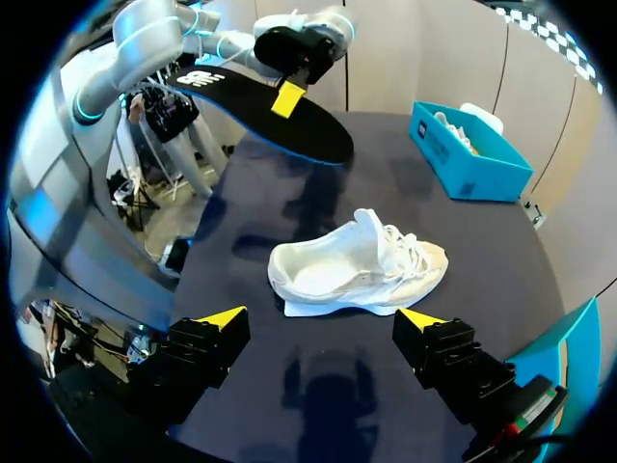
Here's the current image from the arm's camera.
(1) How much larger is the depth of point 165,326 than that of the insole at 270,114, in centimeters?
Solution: 38.3 centimetres
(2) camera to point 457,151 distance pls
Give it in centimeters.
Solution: 37.9 centimetres
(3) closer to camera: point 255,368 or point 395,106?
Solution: point 255,368
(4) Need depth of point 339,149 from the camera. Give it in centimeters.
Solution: 22.4 centimetres
